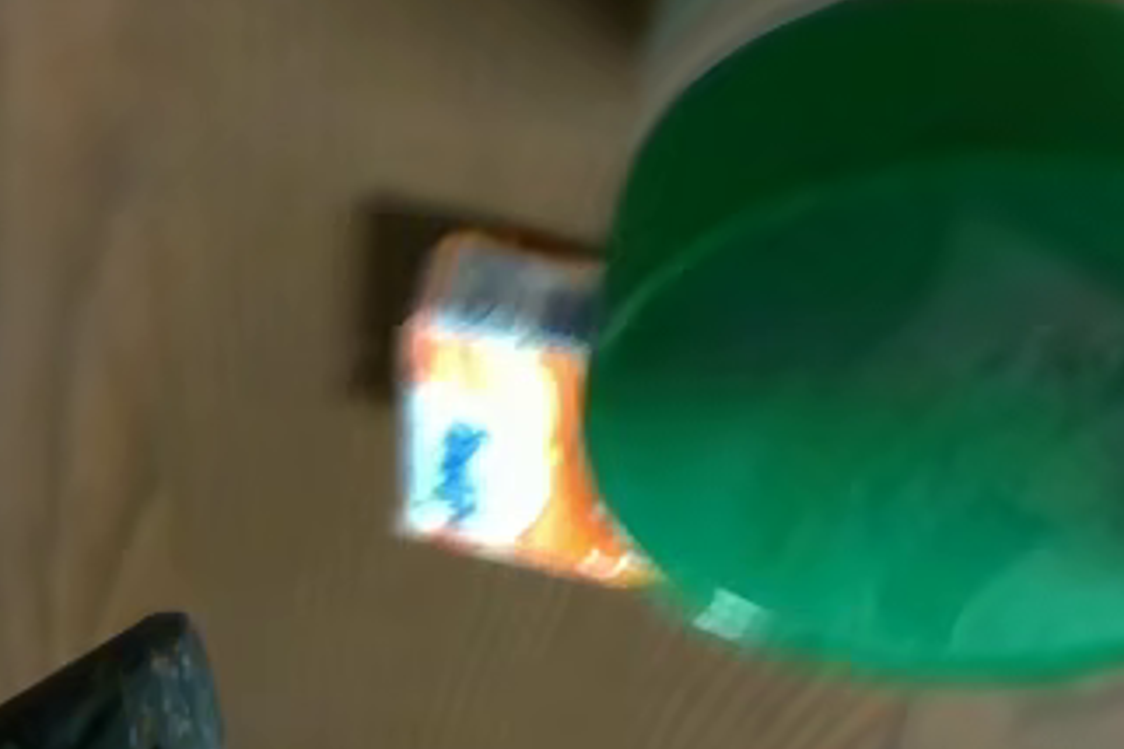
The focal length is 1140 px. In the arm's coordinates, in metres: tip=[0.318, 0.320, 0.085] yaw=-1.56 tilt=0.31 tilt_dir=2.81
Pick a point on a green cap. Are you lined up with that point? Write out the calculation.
Green cap: pixel (992, 393)
Going straight down, the gripper lands at: (744, 547)
Gap right in the picture ~ 0.020 m
Gap up in the picture ~ 0.022 m
Picture right, in the arm's axes = (cos(yaw), sin(yaw)) = (cos(-1.56), sin(-1.56)) = (0.011, -1.000)
Picture up, in the arm's axes = (-sin(yaw), cos(yaw)) = (1.000, 0.011)
Move = gap right * picture right + gap up * picture up = 0.020 * (0.011, -1.000) + 0.022 * (1.000, 0.011) = (0.022, -0.020) m
Target = tip + move = (0.318, 0.320) + (0.022, -0.020) = (0.340, 0.300) m
Length of the move = sqrt(0.022**2 + (-0.020)**2) = 0.030 m
Lined up (within 0.02 m)? 0.030 >= 0.02, so no
